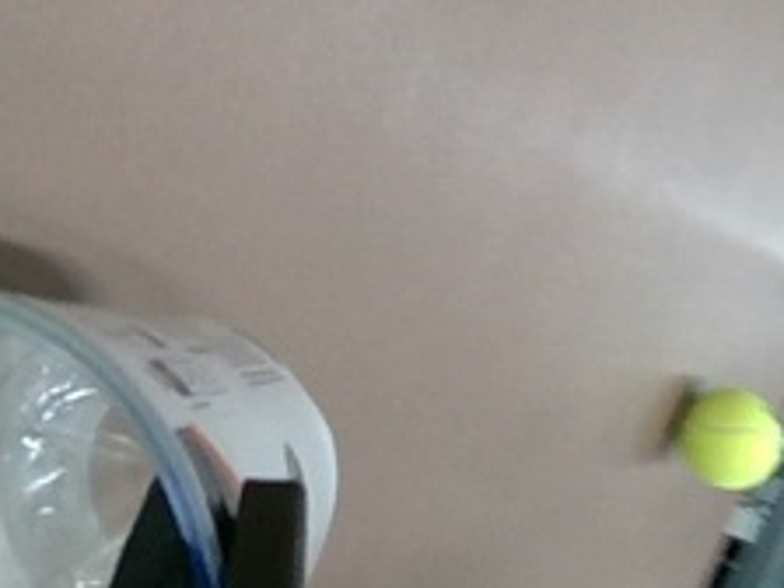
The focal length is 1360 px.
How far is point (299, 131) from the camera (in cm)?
40.2
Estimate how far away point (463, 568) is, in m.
0.673
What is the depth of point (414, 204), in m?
0.481
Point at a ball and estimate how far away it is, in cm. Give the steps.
Pixel: (726, 435)
Edge pixels: (677, 439), (782, 439)
Span in the image = 782 - 677 = 105 px
Real span: about 6.9 cm
Distance = focal length * real span / span in the image = 1360 * 6.9 / 105 = 89.4 cm
